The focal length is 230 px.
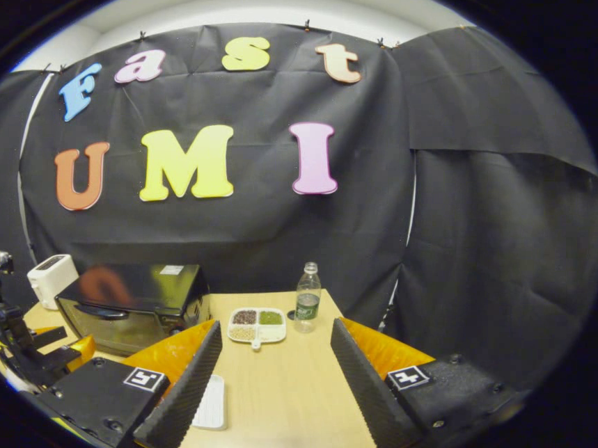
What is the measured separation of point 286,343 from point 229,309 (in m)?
0.229

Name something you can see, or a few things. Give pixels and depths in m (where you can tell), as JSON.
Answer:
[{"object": "oven", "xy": [129, 305], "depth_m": 0.318}, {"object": "water bottle", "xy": [307, 298]}, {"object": "white tray", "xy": [211, 402]}]

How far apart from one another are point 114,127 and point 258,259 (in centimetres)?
83.4

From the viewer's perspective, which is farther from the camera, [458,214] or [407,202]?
[407,202]

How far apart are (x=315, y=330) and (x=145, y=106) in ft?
3.515

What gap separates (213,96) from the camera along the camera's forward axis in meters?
0.655

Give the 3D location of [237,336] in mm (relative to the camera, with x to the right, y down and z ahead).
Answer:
(-147, 319, 478)

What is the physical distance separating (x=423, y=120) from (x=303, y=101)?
48.3 centimetres

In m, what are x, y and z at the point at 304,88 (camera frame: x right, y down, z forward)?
(0.043, -0.589, 0.705)

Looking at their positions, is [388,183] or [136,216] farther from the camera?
[388,183]

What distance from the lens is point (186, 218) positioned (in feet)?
2.347

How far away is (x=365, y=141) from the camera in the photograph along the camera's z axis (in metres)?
0.800

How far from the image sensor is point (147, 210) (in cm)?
66.9

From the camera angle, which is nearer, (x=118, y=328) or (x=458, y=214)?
(x=118, y=328)

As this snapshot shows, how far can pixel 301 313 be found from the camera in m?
0.540

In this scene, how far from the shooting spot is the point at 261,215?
2.516ft

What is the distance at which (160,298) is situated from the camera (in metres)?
0.363

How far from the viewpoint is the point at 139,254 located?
663 millimetres
